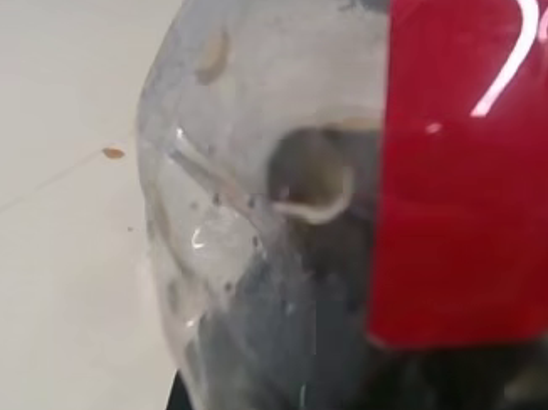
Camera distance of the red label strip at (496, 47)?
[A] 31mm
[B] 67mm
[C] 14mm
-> [B] 67mm
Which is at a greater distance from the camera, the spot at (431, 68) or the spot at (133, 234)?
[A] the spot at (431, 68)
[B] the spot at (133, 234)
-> [B] the spot at (133, 234)
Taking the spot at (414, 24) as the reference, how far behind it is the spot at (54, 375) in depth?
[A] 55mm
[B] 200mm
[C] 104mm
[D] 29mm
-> [B] 200mm
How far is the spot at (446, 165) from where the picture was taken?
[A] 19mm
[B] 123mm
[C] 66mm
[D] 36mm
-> [C] 66mm
